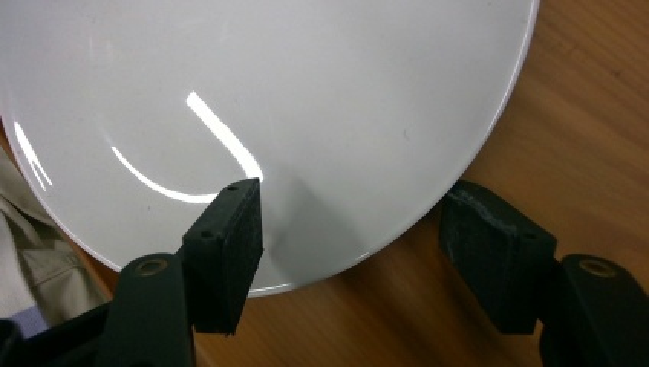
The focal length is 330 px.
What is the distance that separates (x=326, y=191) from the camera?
4.32 inches

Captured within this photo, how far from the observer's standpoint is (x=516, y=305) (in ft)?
0.22

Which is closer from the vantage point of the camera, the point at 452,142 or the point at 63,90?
the point at 452,142

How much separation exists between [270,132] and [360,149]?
33mm

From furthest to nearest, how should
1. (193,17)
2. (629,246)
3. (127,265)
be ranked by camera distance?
(193,17)
(629,246)
(127,265)

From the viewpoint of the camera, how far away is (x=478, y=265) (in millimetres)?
75

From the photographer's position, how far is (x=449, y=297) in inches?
4.24

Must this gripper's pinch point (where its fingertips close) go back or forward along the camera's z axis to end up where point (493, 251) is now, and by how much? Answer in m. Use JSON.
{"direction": "back", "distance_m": 0.043}

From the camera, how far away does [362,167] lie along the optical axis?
0.11 metres

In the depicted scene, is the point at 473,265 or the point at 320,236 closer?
the point at 473,265

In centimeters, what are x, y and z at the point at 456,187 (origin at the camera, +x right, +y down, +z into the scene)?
(3.5, 0.1, 8.8)

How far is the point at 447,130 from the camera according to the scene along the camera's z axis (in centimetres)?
9.7

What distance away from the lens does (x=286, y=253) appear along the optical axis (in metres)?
0.10

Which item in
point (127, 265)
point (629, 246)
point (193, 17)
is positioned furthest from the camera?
point (193, 17)

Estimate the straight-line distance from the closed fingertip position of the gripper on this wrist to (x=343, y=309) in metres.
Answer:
0.04

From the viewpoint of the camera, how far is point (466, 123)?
3.72 inches

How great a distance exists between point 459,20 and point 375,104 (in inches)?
1.33

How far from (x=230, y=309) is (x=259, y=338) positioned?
0.07 metres

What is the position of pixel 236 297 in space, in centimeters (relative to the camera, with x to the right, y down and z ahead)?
(-1.9, 2.5, 7.2)

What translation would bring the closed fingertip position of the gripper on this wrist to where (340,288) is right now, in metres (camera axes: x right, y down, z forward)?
(-0.003, 0.030, 0.004)

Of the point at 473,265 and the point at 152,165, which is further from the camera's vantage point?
the point at 152,165

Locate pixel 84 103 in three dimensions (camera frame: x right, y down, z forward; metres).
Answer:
(-0.101, -0.034, 0.140)

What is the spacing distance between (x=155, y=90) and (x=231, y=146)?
0.153 feet

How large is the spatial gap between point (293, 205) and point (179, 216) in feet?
0.13

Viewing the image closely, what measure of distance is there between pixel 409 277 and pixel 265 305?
54 mm

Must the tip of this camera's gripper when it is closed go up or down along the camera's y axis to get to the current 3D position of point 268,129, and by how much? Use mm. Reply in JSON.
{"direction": "up", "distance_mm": 26}

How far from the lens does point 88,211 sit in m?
0.13
